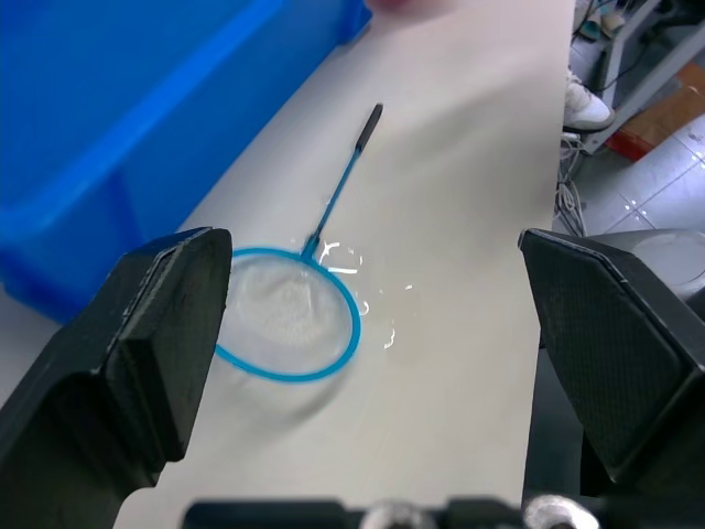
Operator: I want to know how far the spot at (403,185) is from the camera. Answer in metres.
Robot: 0.26 m.
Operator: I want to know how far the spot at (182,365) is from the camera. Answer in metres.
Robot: 0.07 m.
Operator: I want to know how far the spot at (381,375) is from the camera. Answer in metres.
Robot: 0.20 m.
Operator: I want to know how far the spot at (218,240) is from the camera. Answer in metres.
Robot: 0.09 m.
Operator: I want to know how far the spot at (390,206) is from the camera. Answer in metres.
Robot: 0.25 m.
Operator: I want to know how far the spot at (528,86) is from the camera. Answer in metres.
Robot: 0.32 m.
